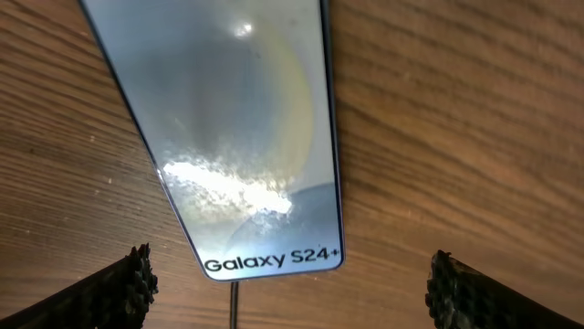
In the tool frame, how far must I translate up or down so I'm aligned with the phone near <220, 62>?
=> Up: 59mm.
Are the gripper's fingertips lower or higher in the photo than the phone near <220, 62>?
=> Lower.
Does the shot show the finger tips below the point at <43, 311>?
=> No.
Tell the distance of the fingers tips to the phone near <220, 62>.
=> Approximately 71mm.
